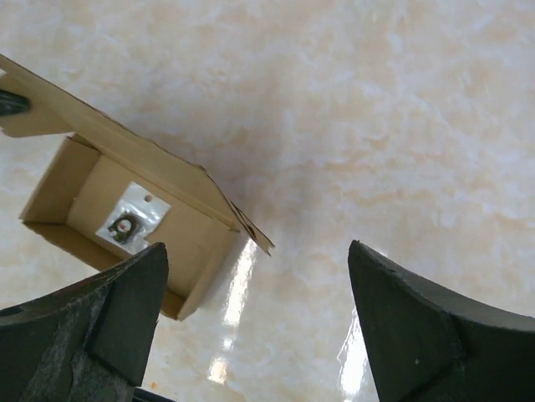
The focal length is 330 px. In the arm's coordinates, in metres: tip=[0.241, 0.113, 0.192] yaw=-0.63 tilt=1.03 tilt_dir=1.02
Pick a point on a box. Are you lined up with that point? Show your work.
Box: pixel (97, 161)
Where the gripper would land if lowered vertically: (285, 252)
Gap right in the image ≈ -0.205 m
Gap up in the image ≈ 0.097 m
Image right, in the arm's axes = (cos(yaw), sin(yaw)) = (cos(-0.63), sin(-0.63)) = (0.808, -0.589)
Image up, in the arm's axes = (-sin(yaw), cos(yaw)) = (0.589, 0.808)
Move = gap right × image right + gap up × image up = -0.205 × (0.808, -0.589) + 0.097 × (0.589, 0.808) = (-0.109, 0.199) m
Goal = tip + move = (0.241, 0.113) + (-0.109, 0.199) = (0.132, 0.312) m
Distance to move = √((-0.109)² + 0.199²) = 0.227 m
Lined up (within 0.02 m)? 0.227 ≥ 0.02, so no
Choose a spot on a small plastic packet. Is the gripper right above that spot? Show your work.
Small plastic packet: pixel (138, 213)
Where the gripper would land if lowered vertically: (285, 252)
Gap right in the image ≈ -0.156 m
Gap up in the image ≈ 0.040 m
Image right, in the arm's axes = (cos(yaw), sin(yaw)) = (cos(-0.63), sin(-0.63)) = (0.808, -0.589)
Image up, in the arm's axes = (-sin(yaw), cos(yaw)) = (0.589, 0.808)
Move = gap right × image right + gap up × image up = -0.156 × (0.808, -0.589) + 0.040 × (0.589, 0.808) = (-0.102, 0.124) m
Goal = tip + move = (0.241, 0.113) + (-0.102, 0.124) = (0.139, 0.237) m
Distance to move = √((-0.102)² + 0.124²) = 0.161 m
Lined up (within 0.02 m)? 0.161 ≥ 0.02, so no
